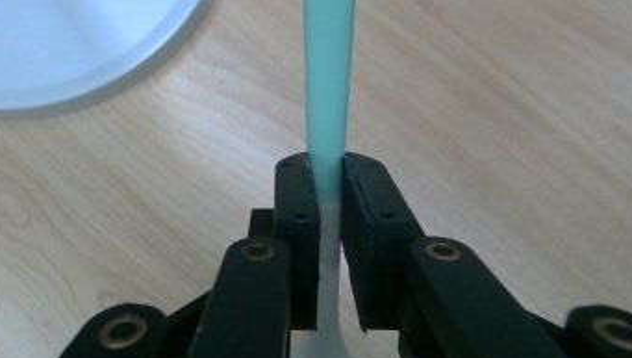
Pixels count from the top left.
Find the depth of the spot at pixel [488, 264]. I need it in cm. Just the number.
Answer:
19.1
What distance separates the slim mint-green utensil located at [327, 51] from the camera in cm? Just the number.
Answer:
8.2
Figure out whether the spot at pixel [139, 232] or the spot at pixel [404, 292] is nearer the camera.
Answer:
spot at pixel [404, 292]
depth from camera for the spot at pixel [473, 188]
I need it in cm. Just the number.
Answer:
19.9
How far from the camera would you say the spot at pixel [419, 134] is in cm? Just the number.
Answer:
20.5
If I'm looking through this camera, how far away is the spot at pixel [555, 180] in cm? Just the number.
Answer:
20.0
